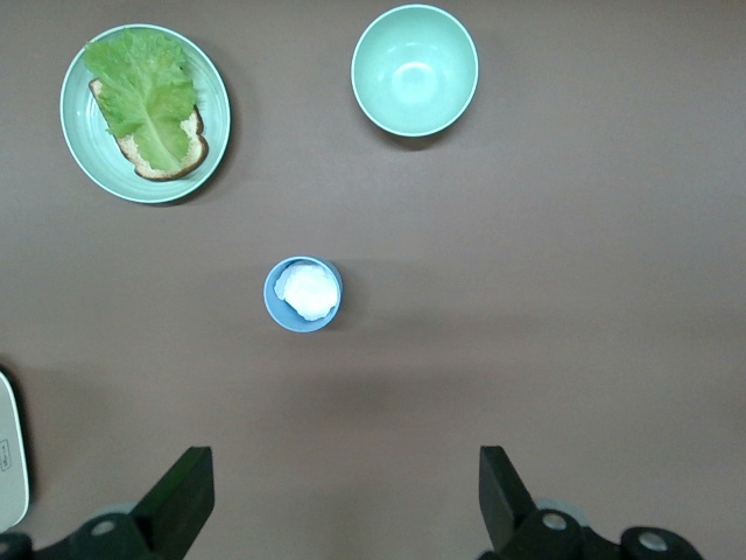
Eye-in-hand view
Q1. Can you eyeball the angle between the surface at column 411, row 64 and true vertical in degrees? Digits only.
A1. 80

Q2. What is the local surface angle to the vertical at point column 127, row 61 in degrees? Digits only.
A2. 85

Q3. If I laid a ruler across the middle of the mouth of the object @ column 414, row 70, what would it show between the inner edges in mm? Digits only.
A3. 127

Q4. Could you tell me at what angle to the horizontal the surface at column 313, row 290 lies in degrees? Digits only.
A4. 4

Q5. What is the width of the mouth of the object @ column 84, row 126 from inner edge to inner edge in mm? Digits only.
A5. 189

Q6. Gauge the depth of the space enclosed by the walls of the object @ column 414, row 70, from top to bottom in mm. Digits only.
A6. 40

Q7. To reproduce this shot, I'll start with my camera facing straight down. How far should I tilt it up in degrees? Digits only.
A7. 7

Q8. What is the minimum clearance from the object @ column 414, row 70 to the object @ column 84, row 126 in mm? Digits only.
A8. 146

